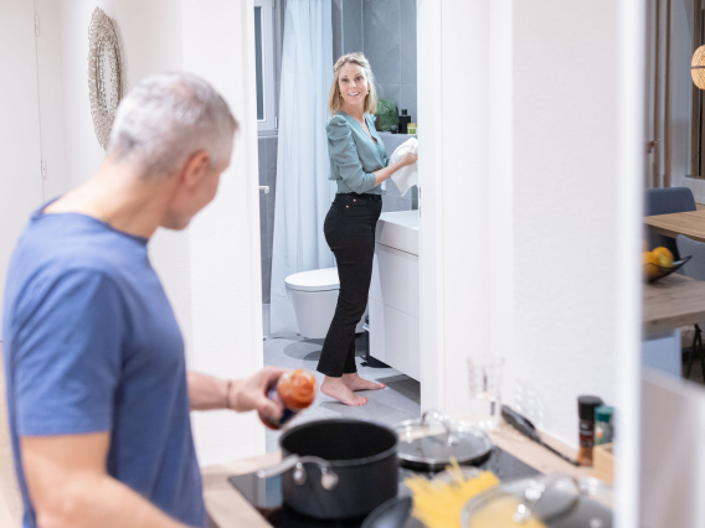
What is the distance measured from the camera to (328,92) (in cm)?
522

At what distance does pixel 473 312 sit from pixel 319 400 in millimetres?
1046

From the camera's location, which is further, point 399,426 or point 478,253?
point 478,253

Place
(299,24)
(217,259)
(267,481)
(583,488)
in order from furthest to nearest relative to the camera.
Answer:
(299,24), (217,259), (267,481), (583,488)

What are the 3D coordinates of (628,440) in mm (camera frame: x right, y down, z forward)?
(194, 124, 609)

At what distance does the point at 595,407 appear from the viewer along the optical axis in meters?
1.39

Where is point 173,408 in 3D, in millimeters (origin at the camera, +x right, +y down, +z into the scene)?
(-236, 190, 1131)

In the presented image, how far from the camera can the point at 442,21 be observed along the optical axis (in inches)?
124

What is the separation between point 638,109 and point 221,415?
8.59ft

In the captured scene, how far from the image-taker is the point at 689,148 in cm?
88

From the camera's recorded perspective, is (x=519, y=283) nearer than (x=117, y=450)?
No

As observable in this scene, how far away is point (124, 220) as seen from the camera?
1118 mm

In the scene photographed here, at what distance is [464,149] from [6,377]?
2402 mm

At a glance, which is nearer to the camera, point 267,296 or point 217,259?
point 217,259

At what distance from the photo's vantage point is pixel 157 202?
1.13 m

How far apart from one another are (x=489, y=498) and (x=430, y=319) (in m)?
2.34

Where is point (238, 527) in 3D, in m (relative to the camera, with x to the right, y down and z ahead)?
(-0.17, 0.39, 1.27)

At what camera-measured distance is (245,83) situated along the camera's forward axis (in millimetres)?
2908

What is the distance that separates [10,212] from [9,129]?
1.66 feet

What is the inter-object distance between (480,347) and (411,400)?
0.75 m

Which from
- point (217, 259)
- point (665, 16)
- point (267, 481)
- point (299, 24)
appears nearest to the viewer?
point (665, 16)

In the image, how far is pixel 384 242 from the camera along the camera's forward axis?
418 cm

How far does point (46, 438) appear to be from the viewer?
3.15 ft
